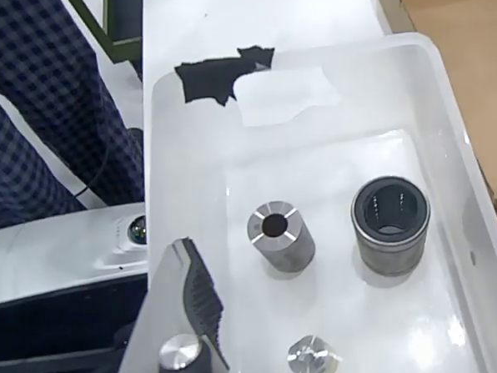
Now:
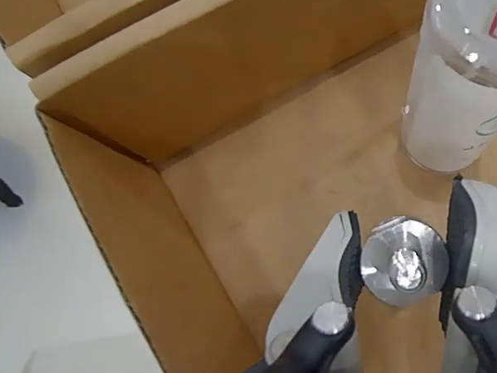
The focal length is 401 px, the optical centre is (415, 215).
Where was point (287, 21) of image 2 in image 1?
out of view
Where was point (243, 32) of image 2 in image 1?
out of view
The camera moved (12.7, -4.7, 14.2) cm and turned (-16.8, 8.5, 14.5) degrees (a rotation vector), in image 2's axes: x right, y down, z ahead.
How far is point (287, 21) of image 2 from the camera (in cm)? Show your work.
Match in image 1: out of view, so can't triangulate
Depth ≈ 14.5 cm
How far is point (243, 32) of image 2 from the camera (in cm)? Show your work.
Match in image 1: out of view, so can't triangulate
Depth ≈ 13.8 cm
